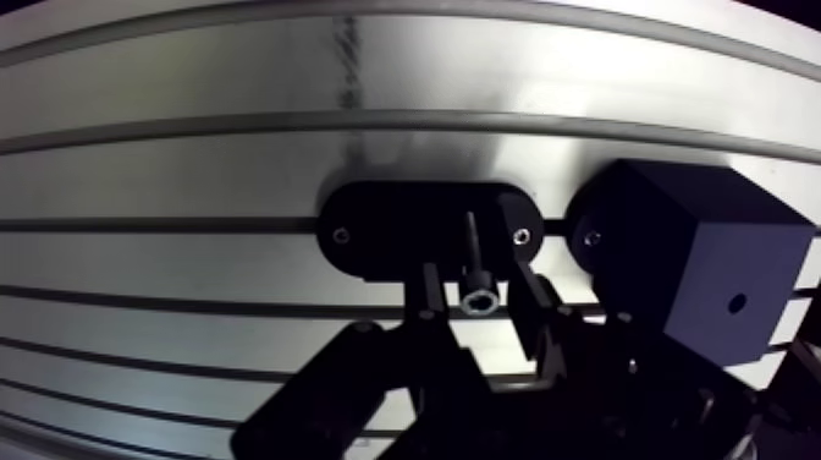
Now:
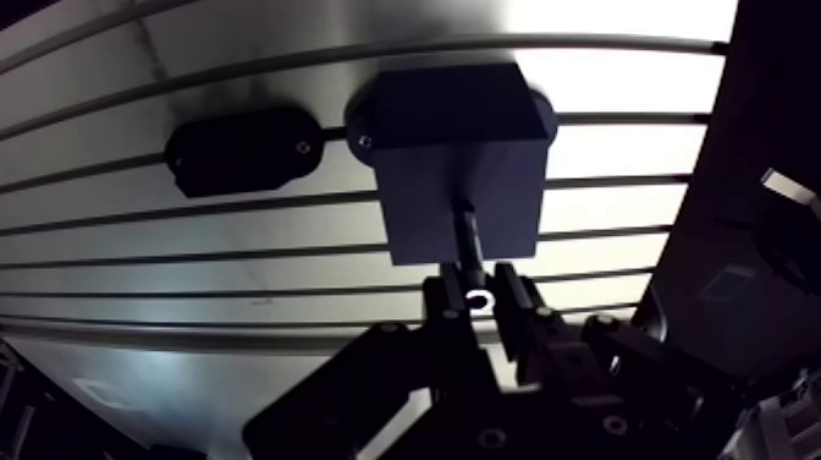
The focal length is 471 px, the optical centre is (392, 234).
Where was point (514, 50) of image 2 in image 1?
[728, 156]
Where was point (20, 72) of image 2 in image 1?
[122, 49]
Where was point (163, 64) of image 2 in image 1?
[360, 87]
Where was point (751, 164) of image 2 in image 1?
hidden
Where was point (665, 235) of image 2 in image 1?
[781, 355]
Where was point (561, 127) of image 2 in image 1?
hidden
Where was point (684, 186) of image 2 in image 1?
[808, 302]
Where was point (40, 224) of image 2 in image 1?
[58, 287]
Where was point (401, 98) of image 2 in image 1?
[666, 182]
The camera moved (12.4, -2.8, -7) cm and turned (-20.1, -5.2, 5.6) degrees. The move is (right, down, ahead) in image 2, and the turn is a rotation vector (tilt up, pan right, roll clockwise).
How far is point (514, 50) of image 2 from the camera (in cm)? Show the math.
Match in image 1: (728, 156)
Lens distortion: too large to triangulate
Depth by eye ≈ 22.5 cm
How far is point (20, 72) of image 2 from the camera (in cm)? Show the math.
Match in image 1: (122, 49)
Lens distortion: too large to triangulate
Depth by eye ≈ 22.5 cm
